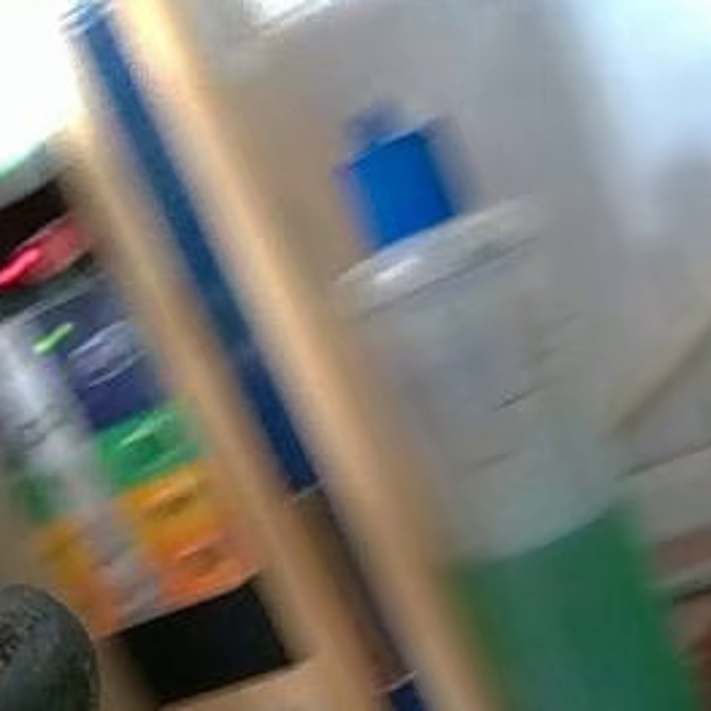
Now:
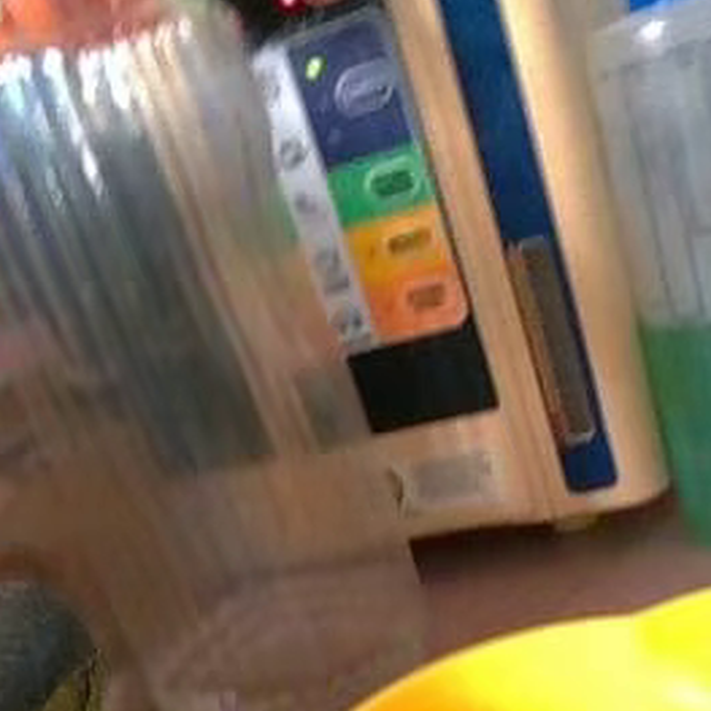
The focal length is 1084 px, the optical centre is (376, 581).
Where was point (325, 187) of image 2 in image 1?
[80, 460]
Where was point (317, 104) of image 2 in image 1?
[58, 376]
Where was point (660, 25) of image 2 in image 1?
[402, 266]
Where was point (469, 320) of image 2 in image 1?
[257, 576]
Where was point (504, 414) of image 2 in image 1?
[311, 669]
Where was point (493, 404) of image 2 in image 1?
[298, 659]
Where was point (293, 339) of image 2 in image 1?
hidden
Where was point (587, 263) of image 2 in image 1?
[371, 506]
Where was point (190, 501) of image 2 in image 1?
out of view
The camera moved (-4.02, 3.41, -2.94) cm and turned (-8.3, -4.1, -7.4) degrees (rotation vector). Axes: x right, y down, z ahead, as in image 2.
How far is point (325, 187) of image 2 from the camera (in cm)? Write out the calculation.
Same point in image 1: (80, 460)
Lens distortion: small
With the camera's turn undone = (80, 460) rotated by (8.3, 4.1, 7.4) degrees = (183, 268)
Parallax in x = 183 − 325 = -142 px
Pixels from centre = 183 − 376 = -193 px
Depth = (focal length × move right − pixels from centre × move ahead) / parallax = (1084 × (-4.02) − (-193) × (-2.94)) / (-142) = (-4357.68 − 567.42) / (-142) = -4925.1 / (-142) = 34.7 cm
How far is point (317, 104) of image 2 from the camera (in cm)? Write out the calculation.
Same point in image 1: (58, 376)
Lens distortion: small
With the camera's turn undone = (58, 376) rotated by (8.3, 4.1, 7.4) degrees = (169, 177)
Parallax in x = 169 − 317 = -148 px
Pixels from centre = 169 − 376 = -207 px
Depth = (focal length × move right − pixels from centre × move ahead) / parallax = (1084 × (-4.02) − (-207) × (-2.94)) / (-148) = (-4357.68 − 608.58) / (-148) = -4966.26 / (-148) = 33.6 cm
